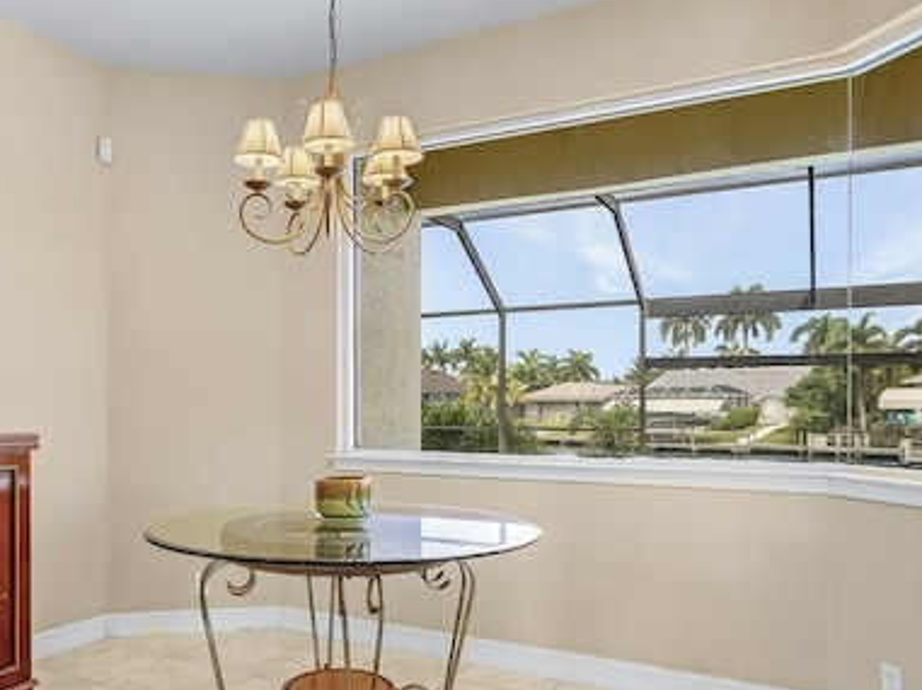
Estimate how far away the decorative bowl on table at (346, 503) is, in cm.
252.1
